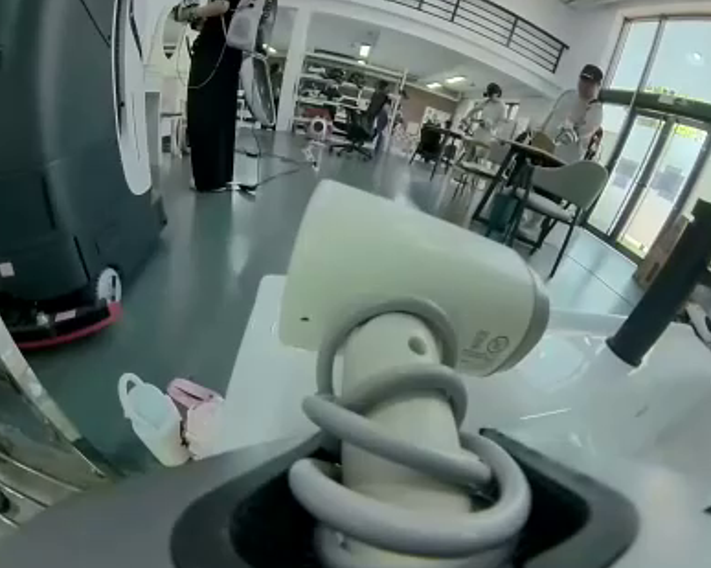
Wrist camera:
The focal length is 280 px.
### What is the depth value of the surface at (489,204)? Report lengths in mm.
around 2220 mm

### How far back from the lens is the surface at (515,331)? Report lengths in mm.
around 106 mm

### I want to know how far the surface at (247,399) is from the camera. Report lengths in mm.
around 130 mm

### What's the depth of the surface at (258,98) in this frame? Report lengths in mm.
around 1444 mm

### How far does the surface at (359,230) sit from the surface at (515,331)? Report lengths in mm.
around 79 mm

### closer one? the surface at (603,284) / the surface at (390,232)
the surface at (390,232)

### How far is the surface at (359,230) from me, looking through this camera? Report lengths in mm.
around 97 mm

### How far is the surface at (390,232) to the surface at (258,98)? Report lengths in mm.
around 1808 mm

